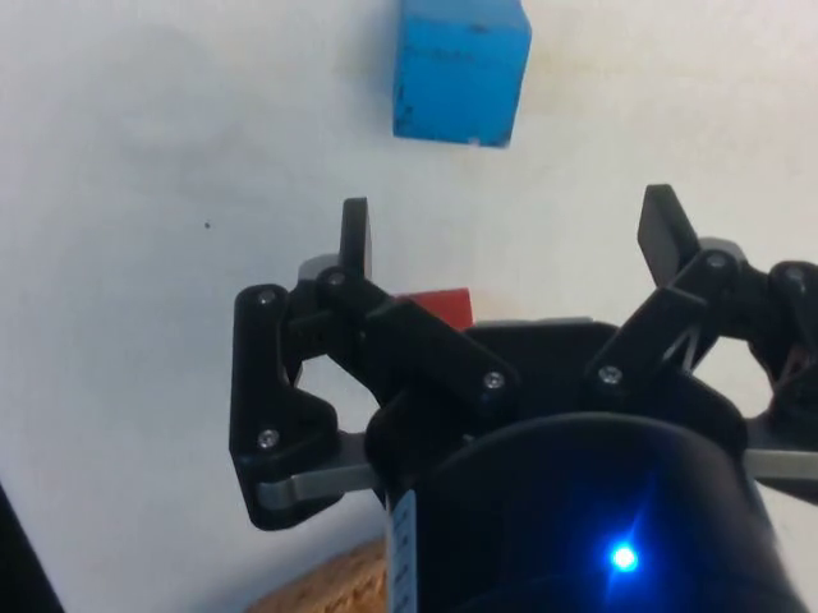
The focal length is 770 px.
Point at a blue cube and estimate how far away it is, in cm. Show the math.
Position in the image: (460, 70)
Edges: (395, 64), (523, 75)
Size in pixels = sqrt((523 - 395)^2 + (75 - 64)^2) = 128 px
Actual size ≈ 5.1 cm
Depth = focal length * actual size / size in pixels = 770 * 5.1 / 128 = 30.7 cm
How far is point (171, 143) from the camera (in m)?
0.379
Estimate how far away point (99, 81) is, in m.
0.361
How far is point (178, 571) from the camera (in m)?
0.571
